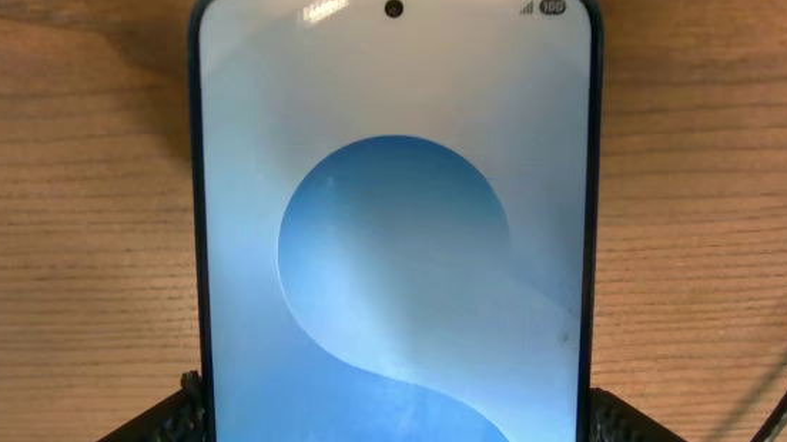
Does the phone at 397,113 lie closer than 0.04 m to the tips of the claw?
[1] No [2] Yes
[1] No
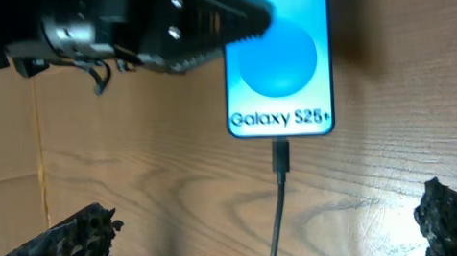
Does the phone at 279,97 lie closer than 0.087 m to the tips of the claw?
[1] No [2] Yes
[1] No
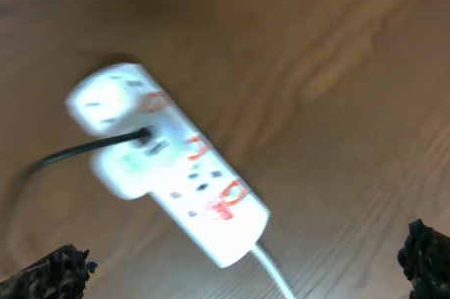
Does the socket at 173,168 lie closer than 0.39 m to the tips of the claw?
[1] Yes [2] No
[1] Yes
